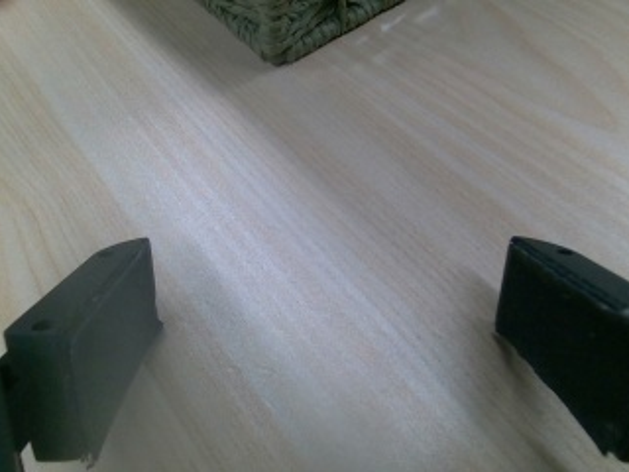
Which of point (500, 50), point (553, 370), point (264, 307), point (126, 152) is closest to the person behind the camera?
point (553, 370)

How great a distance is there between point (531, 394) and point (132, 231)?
0.101m

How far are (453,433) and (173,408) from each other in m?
0.058

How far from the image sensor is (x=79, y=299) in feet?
0.203

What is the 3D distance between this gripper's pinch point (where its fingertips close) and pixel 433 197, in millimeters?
35

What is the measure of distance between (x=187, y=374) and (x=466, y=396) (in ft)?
0.198

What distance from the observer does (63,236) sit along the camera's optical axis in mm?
107

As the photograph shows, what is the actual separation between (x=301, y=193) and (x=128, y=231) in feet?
0.153

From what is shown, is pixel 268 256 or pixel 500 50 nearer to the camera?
pixel 268 256

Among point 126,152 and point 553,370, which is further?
point 126,152

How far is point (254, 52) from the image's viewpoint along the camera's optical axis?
0.473 ft

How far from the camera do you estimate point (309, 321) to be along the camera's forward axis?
9.9 centimetres

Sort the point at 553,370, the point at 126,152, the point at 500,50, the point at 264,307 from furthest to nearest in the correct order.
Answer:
1. the point at 500,50
2. the point at 126,152
3. the point at 264,307
4. the point at 553,370

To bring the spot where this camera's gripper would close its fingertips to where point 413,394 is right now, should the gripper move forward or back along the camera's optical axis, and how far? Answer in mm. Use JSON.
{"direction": "back", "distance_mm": 20}

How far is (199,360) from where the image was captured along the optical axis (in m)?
0.094

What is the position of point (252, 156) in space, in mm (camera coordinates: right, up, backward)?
(-18, 23, -122)

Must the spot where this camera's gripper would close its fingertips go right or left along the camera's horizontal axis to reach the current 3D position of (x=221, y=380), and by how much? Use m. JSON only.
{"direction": "left", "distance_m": 0.022}

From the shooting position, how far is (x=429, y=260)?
0.109 meters

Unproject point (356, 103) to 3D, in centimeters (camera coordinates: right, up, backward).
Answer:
(1.3, 4.1, -13.4)

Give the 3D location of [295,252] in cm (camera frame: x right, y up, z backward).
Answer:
(-0.5, -0.4, -10.8)

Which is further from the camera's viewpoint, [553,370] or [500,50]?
[500,50]

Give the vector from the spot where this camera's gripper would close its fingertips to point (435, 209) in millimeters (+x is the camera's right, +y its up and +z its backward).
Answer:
(30, 14, -3)

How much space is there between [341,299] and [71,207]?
76mm

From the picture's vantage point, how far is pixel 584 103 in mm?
136

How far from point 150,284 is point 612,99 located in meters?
0.146

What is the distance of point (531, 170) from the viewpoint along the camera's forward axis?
0.404 ft

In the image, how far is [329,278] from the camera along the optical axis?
10.5 centimetres
